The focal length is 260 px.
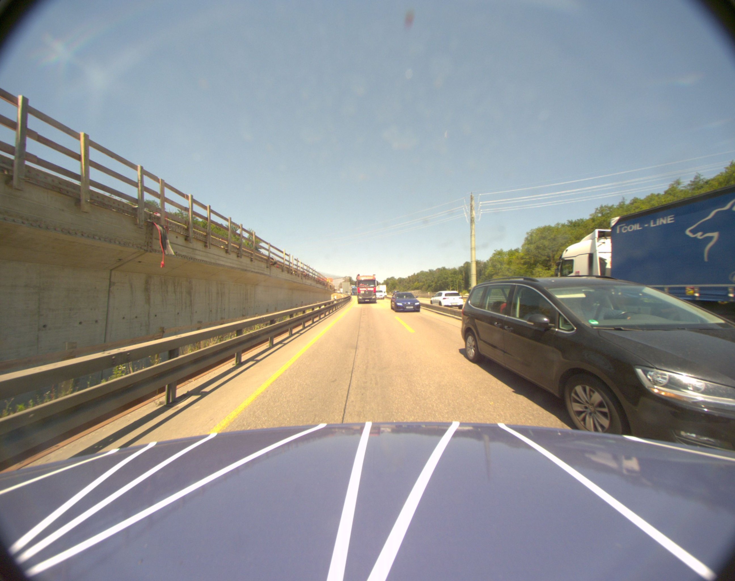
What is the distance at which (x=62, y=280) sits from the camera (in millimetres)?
6346

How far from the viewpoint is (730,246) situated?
248 inches

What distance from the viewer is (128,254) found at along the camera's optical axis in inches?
275

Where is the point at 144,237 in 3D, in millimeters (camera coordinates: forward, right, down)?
(7445, -6487, -1597)

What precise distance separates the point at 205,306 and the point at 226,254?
265 centimetres

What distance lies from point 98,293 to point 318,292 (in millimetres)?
38581

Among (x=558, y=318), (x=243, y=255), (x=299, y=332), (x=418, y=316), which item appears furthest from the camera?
(x=418, y=316)

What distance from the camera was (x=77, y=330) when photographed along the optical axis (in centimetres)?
668

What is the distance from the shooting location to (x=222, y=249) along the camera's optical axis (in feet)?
38.1

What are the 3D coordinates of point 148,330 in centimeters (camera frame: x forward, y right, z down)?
(887, -759, 127)

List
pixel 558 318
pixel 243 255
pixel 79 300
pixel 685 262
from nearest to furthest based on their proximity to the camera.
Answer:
1. pixel 558 318
2. pixel 79 300
3. pixel 685 262
4. pixel 243 255

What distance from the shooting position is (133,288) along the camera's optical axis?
827cm

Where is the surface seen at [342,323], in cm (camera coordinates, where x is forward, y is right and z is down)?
(1391, -142, 163)

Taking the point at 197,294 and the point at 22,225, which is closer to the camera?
the point at 22,225

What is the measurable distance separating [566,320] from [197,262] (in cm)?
1146

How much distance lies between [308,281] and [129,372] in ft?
90.6

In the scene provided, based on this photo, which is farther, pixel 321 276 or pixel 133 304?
pixel 321 276

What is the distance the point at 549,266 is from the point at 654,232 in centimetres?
8192

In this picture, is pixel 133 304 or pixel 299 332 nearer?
pixel 133 304

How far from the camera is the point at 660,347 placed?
2899mm

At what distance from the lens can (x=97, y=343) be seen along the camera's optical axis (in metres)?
7.16

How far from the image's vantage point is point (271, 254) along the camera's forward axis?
689 inches

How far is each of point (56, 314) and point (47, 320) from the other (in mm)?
195
